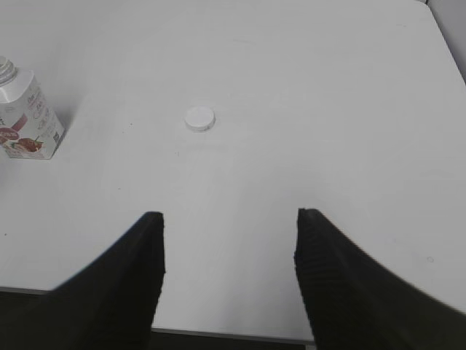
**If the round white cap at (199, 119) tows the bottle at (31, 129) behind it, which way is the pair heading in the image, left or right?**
right

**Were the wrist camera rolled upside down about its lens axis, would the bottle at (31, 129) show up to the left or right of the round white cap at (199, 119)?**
right

